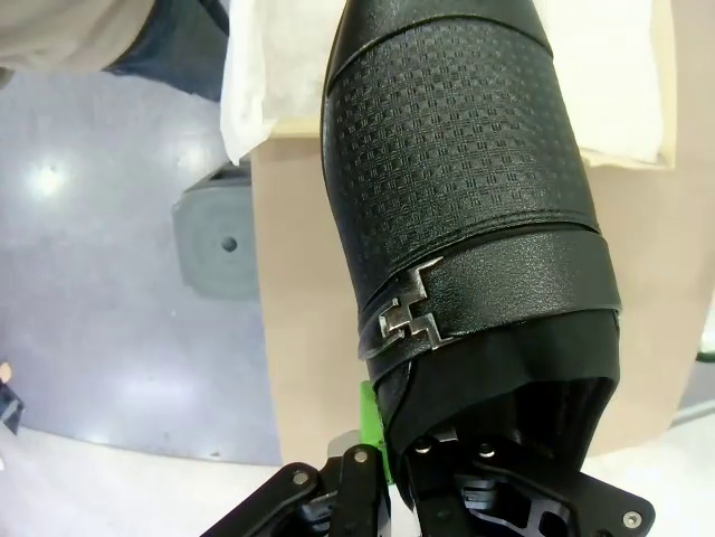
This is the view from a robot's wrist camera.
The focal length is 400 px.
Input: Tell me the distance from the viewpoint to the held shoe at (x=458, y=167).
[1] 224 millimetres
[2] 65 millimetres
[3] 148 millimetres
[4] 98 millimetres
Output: [4]
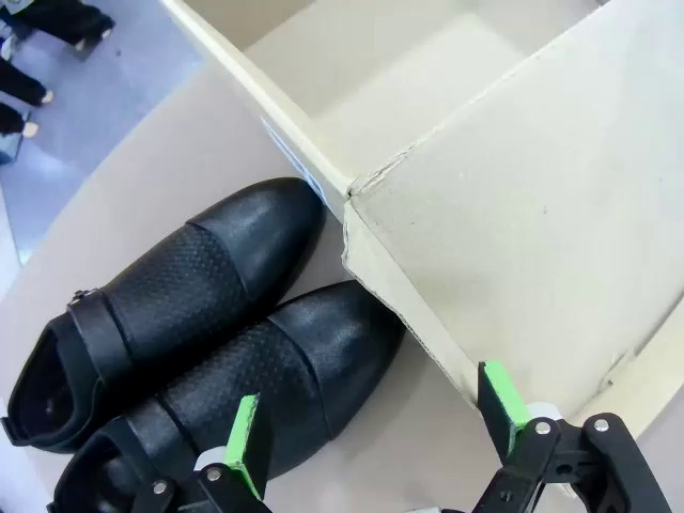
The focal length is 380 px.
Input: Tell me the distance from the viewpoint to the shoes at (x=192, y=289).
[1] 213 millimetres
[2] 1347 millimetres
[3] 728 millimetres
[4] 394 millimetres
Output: [1]
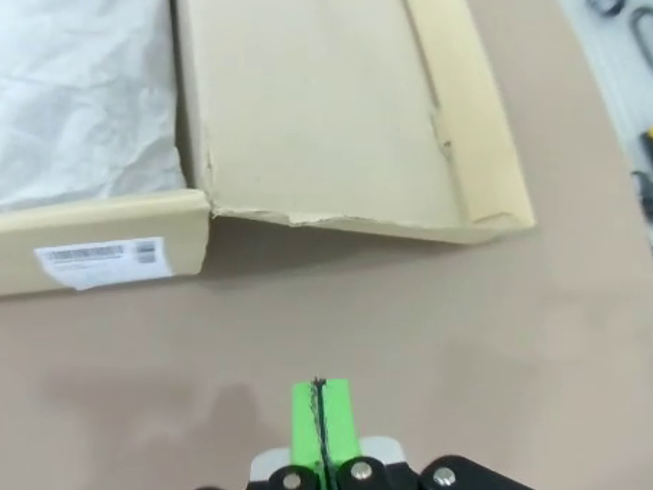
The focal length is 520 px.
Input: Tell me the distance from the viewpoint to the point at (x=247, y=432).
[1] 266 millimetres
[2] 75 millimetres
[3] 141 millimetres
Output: [1]
